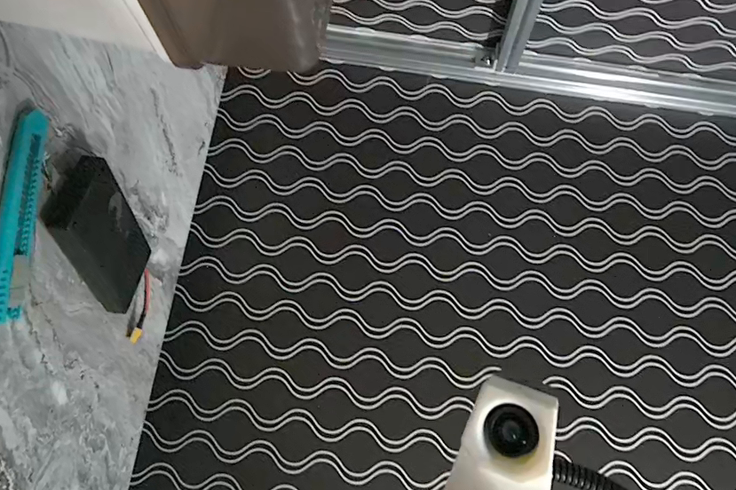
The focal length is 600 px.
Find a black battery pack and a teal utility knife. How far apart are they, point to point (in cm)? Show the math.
Black battery pack: at (88, 215), depth ≈ 48.1 cm
Teal utility knife: at (4, 285), depth ≈ 41.2 cm
Offset in the image plane ≈ 4.9 cm
Depth offset = 48.1 − 41.2 = 6.9 cm
Straight-line distance = √(offset in the image plane² + depth offset²) = √(4.9² + 6.9²) = 8.5 cm
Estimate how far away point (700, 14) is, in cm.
73.4
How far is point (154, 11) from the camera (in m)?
0.313
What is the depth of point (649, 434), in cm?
74.5
